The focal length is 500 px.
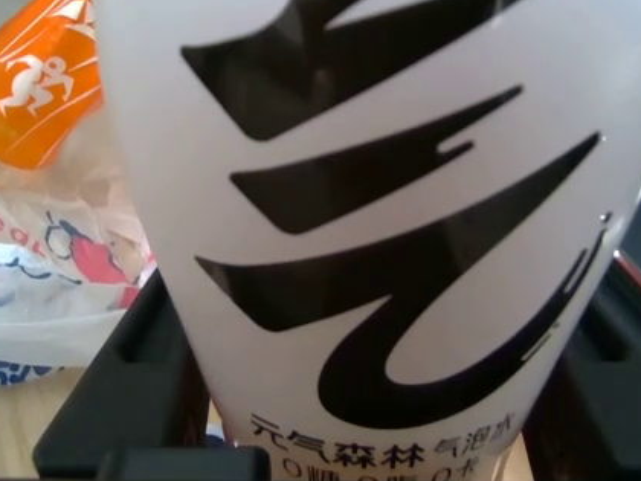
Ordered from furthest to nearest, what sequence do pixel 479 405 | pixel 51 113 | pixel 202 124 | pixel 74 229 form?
pixel 74 229
pixel 51 113
pixel 479 405
pixel 202 124

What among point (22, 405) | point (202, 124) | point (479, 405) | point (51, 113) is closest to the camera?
point (202, 124)

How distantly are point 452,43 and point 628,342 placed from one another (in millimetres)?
65

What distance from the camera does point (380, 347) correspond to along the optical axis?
6.1 centimetres

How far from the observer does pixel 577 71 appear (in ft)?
0.150

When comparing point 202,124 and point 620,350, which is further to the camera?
point 620,350

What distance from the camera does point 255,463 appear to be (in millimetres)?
62

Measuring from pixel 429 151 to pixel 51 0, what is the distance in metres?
0.273

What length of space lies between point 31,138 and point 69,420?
24.4cm

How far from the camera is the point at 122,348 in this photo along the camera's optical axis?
3.22 inches

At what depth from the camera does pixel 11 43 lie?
0.818ft

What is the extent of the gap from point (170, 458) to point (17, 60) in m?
0.258

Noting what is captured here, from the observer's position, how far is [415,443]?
0.073m

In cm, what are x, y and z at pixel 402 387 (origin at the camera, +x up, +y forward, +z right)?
(-1.9, 6.5, 1.1)

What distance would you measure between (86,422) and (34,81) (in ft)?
0.783

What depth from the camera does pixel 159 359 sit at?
0.082 m

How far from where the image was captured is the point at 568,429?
0.075 metres

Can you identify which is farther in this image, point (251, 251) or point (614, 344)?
point (614, 344)

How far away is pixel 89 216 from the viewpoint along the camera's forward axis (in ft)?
1.103

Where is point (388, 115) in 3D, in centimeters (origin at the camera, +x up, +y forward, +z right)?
(1.2, 4.6, 0.6)

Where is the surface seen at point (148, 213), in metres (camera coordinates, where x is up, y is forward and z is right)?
(0.003, 0.062, -0.021)

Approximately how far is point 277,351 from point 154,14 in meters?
0.041

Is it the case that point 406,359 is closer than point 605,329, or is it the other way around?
point 406,359
